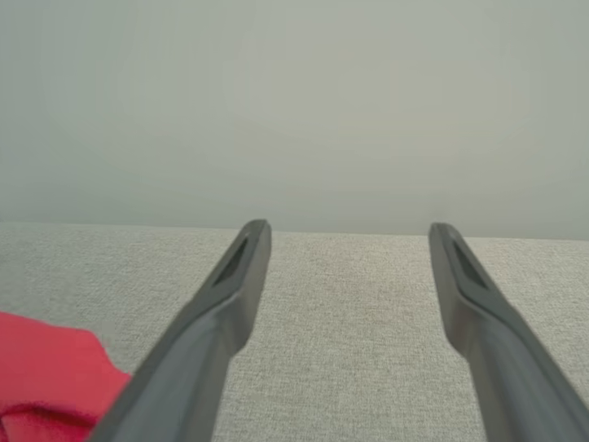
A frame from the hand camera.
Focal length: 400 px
1. Say whether point (213,108) is located less than 100 cm from the camera that shot this.
A: Yes
B: No
A
2. Say whether point (492,61) is located less than 20 cm from the camera that shot this.
A: Yes
B: No
B
3. Say whether point (59,61) is located less than 100 cm from the camera that shot this.
A: No
B: Yes
B
4. Say whether point (265,346) is located less than 40 cm from the camera that shot this.
A: Yes
B: No
A
5. Say whether point (452,58) is located less than 24 cm from the camera that shot this.
A: No
B: Yes
A
6. Say whether point (470,210) is located less than 30 cm from the camera that shot this.
A: Yes
B: No
B
